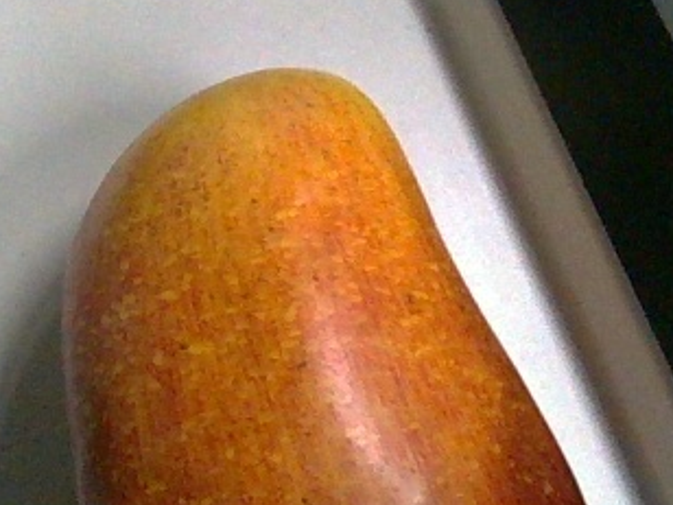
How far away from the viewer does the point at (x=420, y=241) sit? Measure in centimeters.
Its depth is about 10.9 cm.
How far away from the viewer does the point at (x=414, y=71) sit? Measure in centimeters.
Its depth is about 17.1 cm.
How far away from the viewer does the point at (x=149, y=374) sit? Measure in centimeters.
Its depth is about 9.2 cm.
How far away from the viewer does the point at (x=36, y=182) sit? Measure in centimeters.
Its depth is about 15.0 cm.
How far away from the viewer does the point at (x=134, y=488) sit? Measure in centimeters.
Its depth is about 9.0 cm.
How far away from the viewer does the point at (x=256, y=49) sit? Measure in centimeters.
Its depth is about 16.6 cm.
